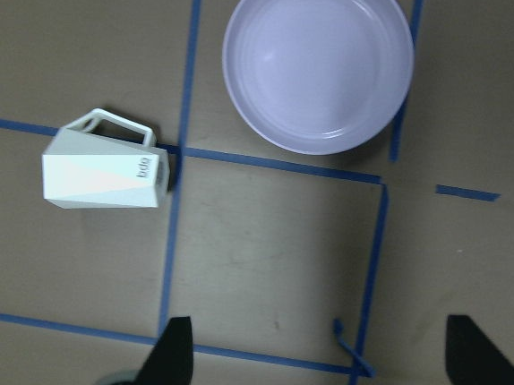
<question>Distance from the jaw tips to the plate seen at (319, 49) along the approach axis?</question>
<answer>The gripper's remaining advance to be level with the plate seen at (319, 49) is 314 mm.</answer>
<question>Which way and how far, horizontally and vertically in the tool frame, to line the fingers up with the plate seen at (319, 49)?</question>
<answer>The sideways and vertical offset from the gripper's axis to the plate seen at (319, 49) is 21 mm to the right and 160 mm up.</answer>
